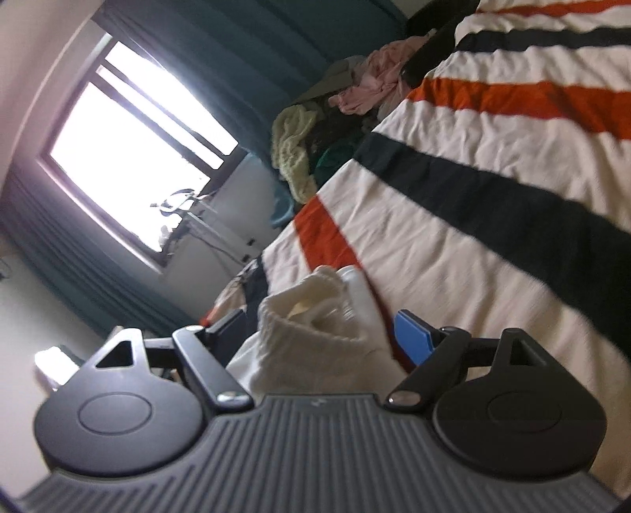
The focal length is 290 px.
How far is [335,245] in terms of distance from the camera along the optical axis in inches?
20.17

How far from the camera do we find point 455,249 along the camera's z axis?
28.1 cm

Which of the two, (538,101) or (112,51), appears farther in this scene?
(112,51)

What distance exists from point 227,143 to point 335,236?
1532 millimetres

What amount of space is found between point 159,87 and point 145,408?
2.105 m

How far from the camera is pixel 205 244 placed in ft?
5.871

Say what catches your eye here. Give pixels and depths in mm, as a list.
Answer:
- striped bed cover (493, 166): 313 mm

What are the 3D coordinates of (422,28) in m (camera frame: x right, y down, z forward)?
(0.621, -1.327, 1.365)

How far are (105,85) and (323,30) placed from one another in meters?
1.553

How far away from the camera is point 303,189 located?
4.476 feet

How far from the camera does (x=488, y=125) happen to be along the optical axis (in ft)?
1.198

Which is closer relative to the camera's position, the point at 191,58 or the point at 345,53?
the point at 191,58

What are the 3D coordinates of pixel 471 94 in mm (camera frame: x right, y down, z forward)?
(278, -281, 445)

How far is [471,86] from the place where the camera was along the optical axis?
1.494ft

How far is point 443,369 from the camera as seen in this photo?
0.223 ft

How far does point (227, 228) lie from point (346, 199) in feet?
4.317

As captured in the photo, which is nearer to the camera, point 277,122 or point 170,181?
point 277,122

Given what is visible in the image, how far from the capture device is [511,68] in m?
0.380
